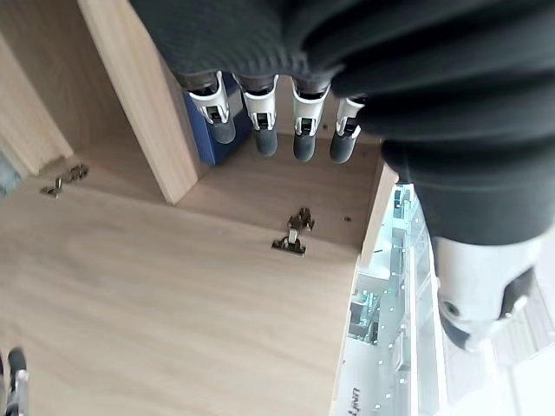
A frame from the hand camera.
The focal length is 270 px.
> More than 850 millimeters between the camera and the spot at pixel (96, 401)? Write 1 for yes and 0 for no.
0
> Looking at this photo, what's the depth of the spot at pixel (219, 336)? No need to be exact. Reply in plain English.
That's 378 millimeters.
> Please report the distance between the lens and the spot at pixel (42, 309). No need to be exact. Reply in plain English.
Roughly 413 millimeters.
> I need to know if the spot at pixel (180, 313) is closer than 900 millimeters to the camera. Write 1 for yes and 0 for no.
1
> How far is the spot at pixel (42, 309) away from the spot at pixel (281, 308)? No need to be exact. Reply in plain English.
Approximately 365 millimeters.
